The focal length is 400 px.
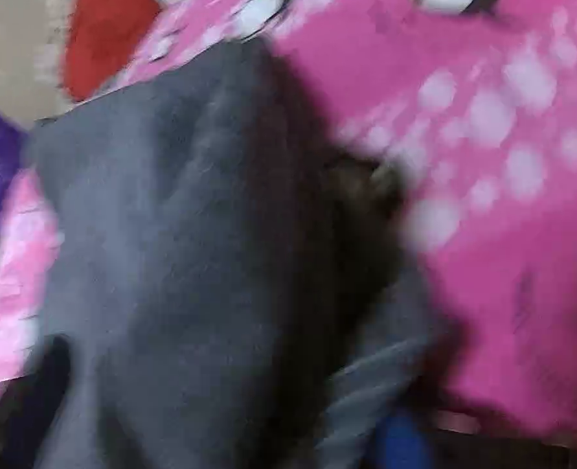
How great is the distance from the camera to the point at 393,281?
11.8 cm

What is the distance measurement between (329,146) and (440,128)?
0.152 ft

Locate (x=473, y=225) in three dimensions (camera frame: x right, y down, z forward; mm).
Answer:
(58, -3, 116)

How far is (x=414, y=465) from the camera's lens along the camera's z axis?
7.5 cm

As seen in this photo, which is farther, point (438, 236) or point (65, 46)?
point (65, 46)

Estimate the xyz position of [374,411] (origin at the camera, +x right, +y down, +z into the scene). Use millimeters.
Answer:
(23, 43, 91)

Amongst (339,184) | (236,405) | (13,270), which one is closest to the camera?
(236,405)

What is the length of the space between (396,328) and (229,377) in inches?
1.84

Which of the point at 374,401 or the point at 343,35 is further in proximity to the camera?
the point at 343,35

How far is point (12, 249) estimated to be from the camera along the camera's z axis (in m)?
0.453

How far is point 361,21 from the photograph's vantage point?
0.166 m

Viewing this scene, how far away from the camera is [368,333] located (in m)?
0.109

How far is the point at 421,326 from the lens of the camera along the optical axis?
0.341 feet

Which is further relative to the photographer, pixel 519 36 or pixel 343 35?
pixel 343 35

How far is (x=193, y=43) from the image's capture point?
260 millimetres

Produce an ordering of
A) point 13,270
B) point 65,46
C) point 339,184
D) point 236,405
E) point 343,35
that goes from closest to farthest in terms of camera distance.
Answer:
1. point 236,405
2. point 339,184
3. point 343,35
4. point 13,270
5. point 65,46

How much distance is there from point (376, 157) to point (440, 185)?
2.8 centimetres

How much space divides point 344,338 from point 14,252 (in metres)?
0.510

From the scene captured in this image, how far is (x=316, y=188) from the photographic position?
138 millimetres

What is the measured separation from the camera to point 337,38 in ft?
0.563

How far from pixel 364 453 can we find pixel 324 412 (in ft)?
0.054

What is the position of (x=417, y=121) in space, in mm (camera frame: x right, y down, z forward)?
(49, -40, 138)

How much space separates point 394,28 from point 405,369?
136 mm
